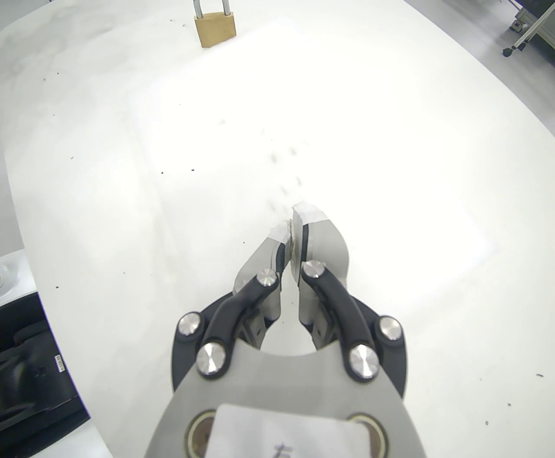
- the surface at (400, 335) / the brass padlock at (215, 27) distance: 0.335 m
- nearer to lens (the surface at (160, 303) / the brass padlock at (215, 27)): the surface at (160, 303)
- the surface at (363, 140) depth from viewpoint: 0.211 m
